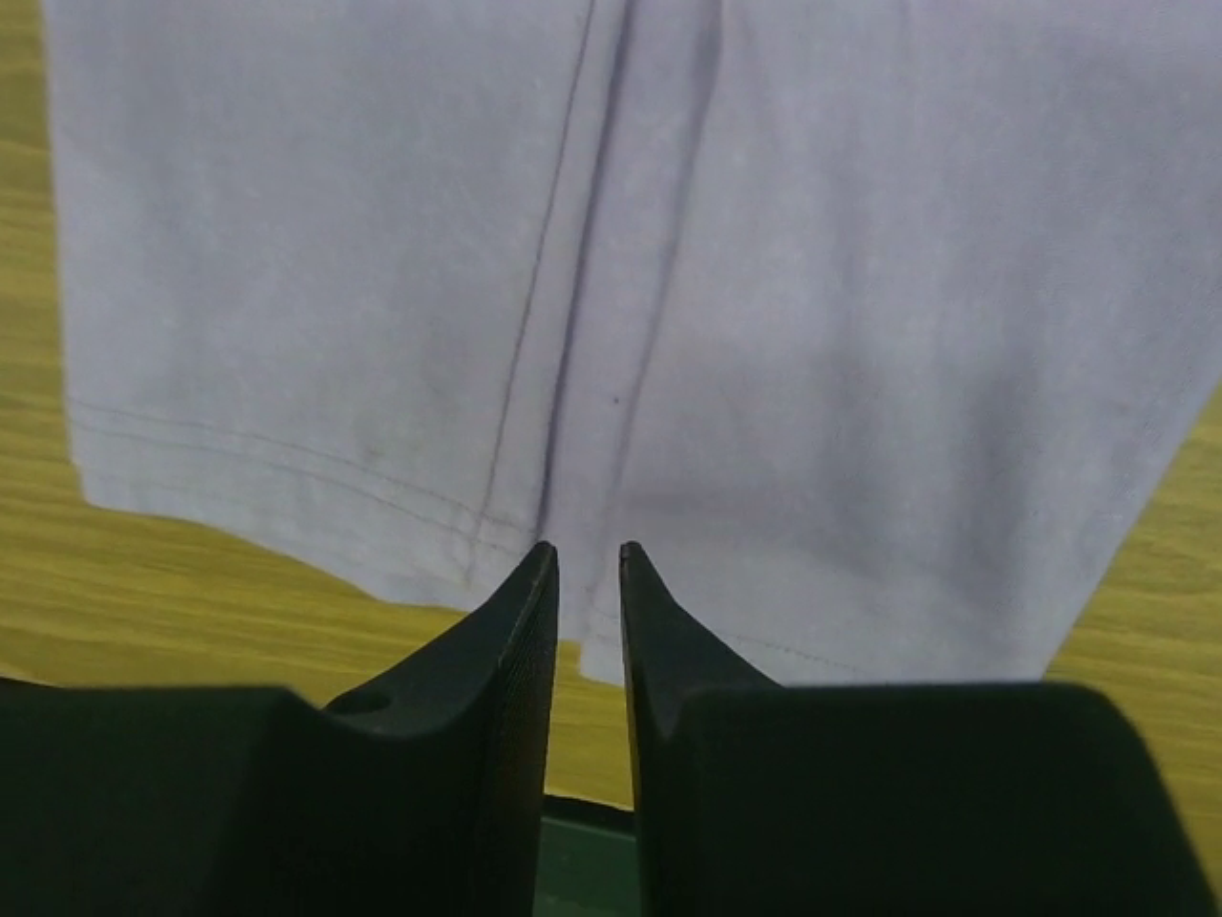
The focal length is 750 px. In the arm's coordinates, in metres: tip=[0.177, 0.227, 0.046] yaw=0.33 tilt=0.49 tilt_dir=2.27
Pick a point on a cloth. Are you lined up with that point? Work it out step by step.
Cloth: pixel (325, 199)
Where the gripper would land: (614, 496)
Offset right in the picture ≈ -0.061 m
Offset up in the picture ≈ 0.065 m
Picture right, in the arm's axes = (cos(yaw), sin(yaw)) = (cos(0.33), sin(0.33)) = (0.946, 0.324)
Picture up, in the arm's axes = (-sin(yaw), cos(yaw)) = (-0.324, 0.946)
Move = offset right × picture right + offset up × picture up = -0.061 × (0.946, 0.324) + 0.065 × (-0.324, 0.946) = (-0.079, 0.042) m
New position = tip + move = (0.177, 0.227) + (-0.079, 0.042) = (0.098, 0.269) m
Distance to move = √((-0.079)² + 0.042²) = 0.089 m
Lined up (within 0.02 m)? 0.089 ≥ 0.02, so no
